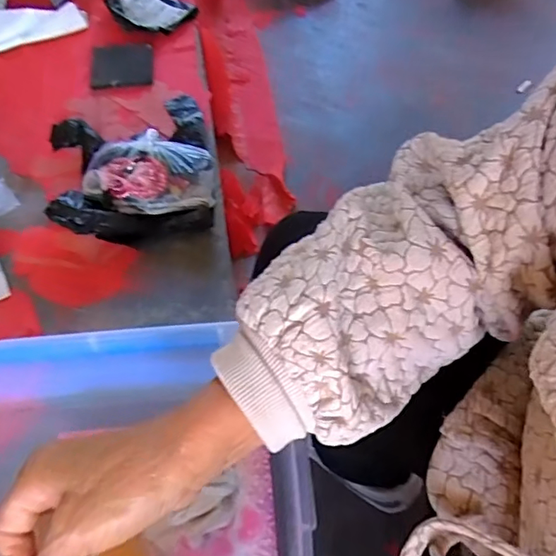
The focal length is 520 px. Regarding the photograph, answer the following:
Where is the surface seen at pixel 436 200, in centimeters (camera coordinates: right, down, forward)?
(8.7, -4.2, 28.4)

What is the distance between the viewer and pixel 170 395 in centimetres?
56.5

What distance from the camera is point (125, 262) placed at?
0.643 metres

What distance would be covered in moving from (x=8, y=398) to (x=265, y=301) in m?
0.409

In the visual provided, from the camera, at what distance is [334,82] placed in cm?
112.7

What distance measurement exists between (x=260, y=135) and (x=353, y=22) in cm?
45.9

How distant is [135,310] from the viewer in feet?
2.045

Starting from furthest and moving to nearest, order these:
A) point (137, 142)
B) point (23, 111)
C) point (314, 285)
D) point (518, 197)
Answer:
point (23, 111) → point (137, 142) → point (314, 285) → point (518, 197)

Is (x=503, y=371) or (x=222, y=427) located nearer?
(x=222, y=427)

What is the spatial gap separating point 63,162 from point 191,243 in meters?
0.244

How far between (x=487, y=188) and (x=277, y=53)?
1.056 metres

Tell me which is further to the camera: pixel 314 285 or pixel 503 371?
pixel 503 371

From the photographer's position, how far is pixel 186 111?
800 mm

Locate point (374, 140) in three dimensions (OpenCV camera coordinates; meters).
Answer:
(0.195, -0.278, 1.041)

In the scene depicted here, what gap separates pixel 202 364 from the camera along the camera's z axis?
0.530m

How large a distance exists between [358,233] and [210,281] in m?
0.398

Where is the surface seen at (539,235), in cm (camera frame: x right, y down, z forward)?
(11.6, -1.9, 23.2)

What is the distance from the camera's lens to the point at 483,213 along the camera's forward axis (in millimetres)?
250

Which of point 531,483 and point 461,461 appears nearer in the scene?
point 531,483

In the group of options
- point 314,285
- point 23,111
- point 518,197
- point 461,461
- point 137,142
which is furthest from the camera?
point 23,111

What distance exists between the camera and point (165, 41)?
89.3 centimetres

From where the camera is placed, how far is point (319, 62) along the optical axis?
1.164 m

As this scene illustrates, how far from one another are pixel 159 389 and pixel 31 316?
19.9 cm
